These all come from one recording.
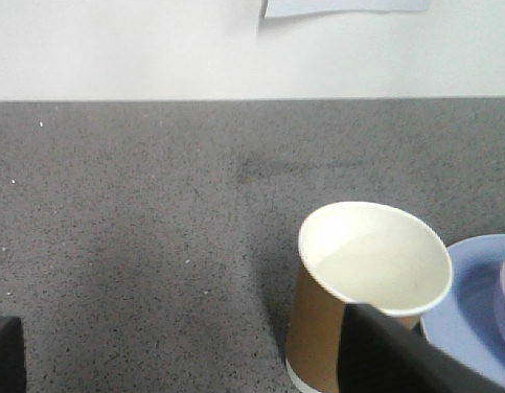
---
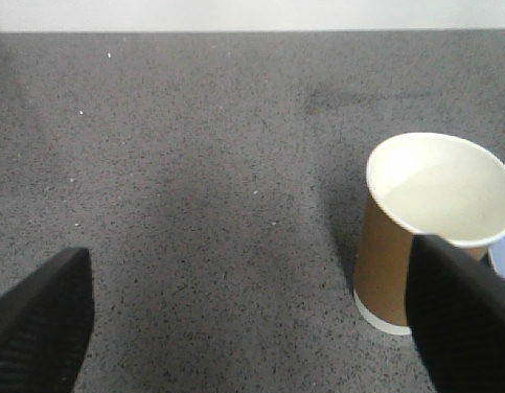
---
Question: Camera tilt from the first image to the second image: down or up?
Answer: down

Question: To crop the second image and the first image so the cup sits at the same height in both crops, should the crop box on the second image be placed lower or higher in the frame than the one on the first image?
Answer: higher

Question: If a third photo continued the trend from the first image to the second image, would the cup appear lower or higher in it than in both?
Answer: higher

